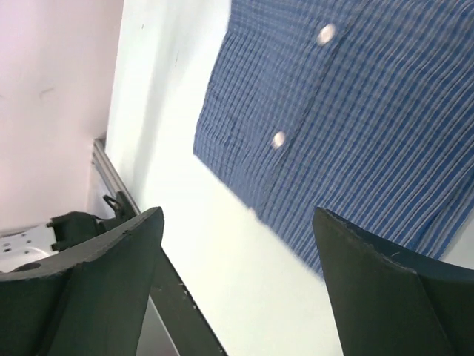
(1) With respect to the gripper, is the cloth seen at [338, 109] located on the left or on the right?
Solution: Right, as far as I can tell.
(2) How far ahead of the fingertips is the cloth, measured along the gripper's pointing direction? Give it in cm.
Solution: Still 10.6 centimeters.
